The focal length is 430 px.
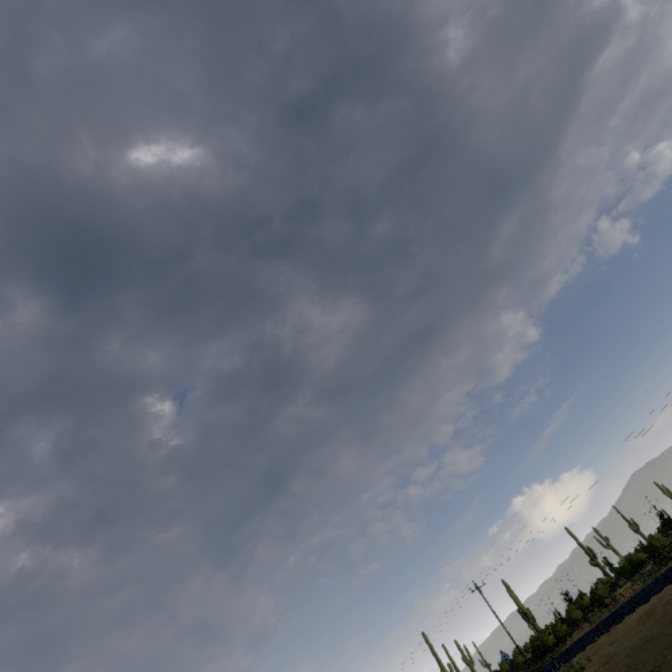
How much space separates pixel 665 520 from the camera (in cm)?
5700

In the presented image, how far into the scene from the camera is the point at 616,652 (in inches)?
739

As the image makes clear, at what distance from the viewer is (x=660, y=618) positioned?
17.8 m

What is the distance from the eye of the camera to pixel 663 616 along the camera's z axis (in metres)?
17.8

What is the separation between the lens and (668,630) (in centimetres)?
1542

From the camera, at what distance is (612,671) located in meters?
16.8

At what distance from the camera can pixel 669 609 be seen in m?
17.9

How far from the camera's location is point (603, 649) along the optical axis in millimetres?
21117

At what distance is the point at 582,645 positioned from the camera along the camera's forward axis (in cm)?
2721
